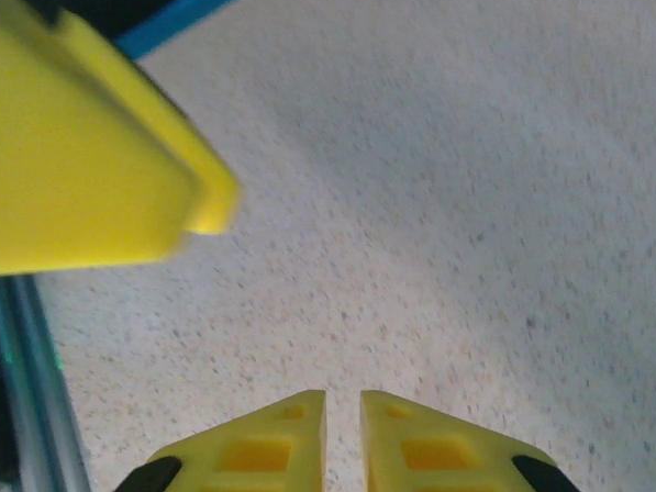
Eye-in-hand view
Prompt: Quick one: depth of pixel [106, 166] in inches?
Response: About 2.3 inches from the camera.

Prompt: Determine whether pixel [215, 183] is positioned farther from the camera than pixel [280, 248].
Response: No

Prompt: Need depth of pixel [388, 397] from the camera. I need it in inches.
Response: Pixel [388, 397] sits about 3.3 inches away.

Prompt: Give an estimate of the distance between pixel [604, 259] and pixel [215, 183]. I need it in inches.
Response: ~9.9 inches

